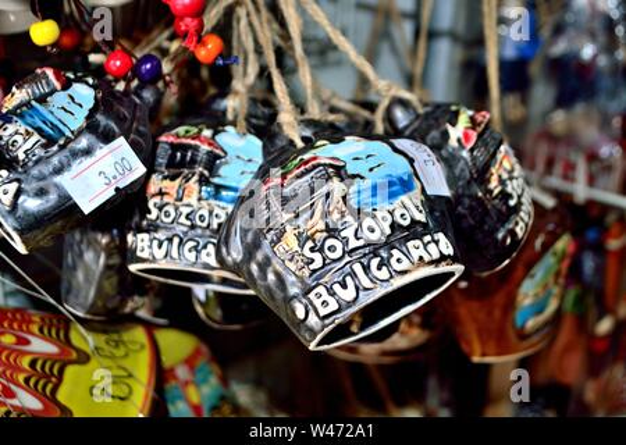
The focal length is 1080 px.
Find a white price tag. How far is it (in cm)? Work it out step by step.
Position in the image: (103, 175)
Opposite edges: (71, 196), (134, 153)
Apparent size = sqrt((134 - 71)**2 + (196 - 153)**2) = 76 px
Real size ~ 2.5 cm
Distance from the camera = focal length * real size / apparent size = 1080 * 2.5 / 76 = 35.5 cm
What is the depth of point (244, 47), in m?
0.423
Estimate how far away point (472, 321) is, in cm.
47.1
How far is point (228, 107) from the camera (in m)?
0.414
